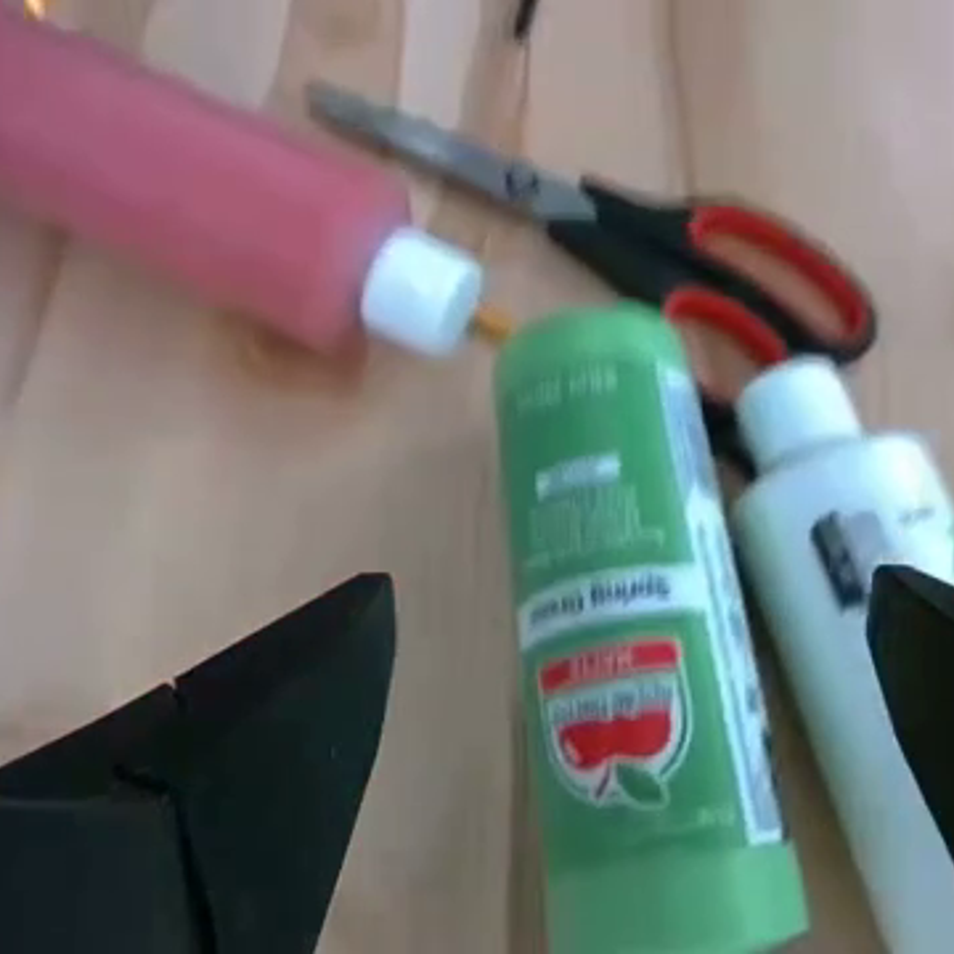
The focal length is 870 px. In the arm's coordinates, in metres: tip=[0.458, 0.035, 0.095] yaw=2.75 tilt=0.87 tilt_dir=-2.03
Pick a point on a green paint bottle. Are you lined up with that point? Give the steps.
Green paint bottle: at (671, 865)
Going straight down, the gripper lands at: (605, 726)
Gap right in the picture ~ 0.012 m
Gap up in the picture ~ -0.023 m
Picture right, in the arm's axes = (cos(yaw), sin(yaw)) = (cos(2.75), sin(2.75)) = (-0.924, 0.382)
Picture up, in the arm's axes = (-sin(yaw), cos(yaw)) = (-0.382, -0.924)
Move = gap right * picture right + gap up * picture up = 0.012 * (-0.924, 0.382) + (-0.023) * (-0.382, -0.924) = (-0.002, 0.026) m
Goal = tip + move = (0.458, 0.035) + (-0.002, 0.026) = (0.456, 0.061) m
Length of the move = sqrt((-0.002)**2 + 0.026**2) = 0.026 m
Lined up (within 0.02 m)? 0.026 >= 0.02, so no
